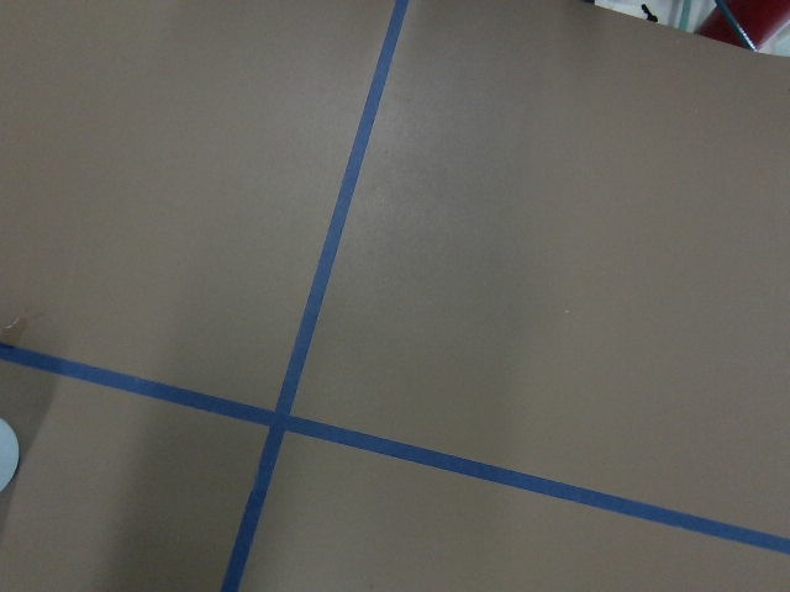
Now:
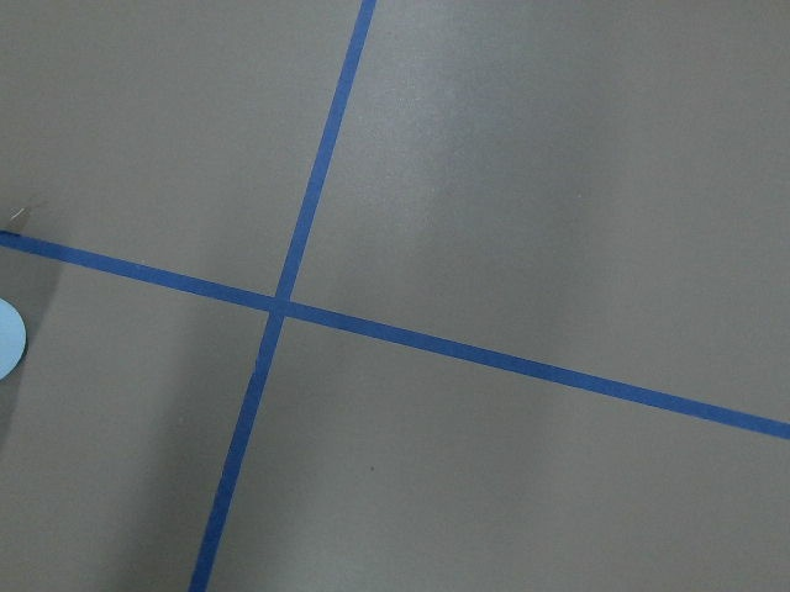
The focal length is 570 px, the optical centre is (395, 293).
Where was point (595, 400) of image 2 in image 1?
[583, 510]
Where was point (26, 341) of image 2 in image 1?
[19, 458]
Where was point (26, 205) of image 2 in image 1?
[22, 316]
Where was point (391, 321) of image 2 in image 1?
[389, 434]
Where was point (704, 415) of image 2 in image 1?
[683, 523]
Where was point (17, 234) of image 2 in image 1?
[12, 346]
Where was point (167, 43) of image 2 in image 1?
[171, 155]
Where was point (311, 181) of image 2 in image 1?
[312, 294]
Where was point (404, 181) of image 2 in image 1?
[401, 295]
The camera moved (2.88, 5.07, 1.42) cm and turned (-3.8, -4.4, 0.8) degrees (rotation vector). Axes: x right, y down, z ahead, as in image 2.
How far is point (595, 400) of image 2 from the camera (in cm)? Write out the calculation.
Match in image 1: (583, 510)
Lens distortion: small
Corrected for the turn = (583, 510) rotated by (3.8, 4.4, -0.8) degrees = (631, 470)
Disparity in y = 470 - 400 = 70 px
Pixels from centre = 470 - 293 = 177 px
Depth = (focal length * move down - pixels from centre * move ahead) / disparity = (570 * 5.07 - 177 * 1.42) / 70 = (2889.9 - 251.34) / 70 = 2638.56 / 70 = 37.7 cm
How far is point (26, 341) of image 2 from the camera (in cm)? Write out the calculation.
Match in image 1: (19, 458)
Lens distortion: small
Corrected for the turn = (19, 458) rotated by (3.8, 4.4, -0.8) degrees = (86, 416)
Disparity in y = 416 - 341 = 75 px
Pixels from centre = 416 - 293 = 123 px
Depth = (focal length * move down - pixels from centre * move ahead) / disparity = (570 * 5.07 - 123 * 1.42) / 75 = (2889.9 - 174.66) / 75 = 2715.24 / 75 = 36.2 cm
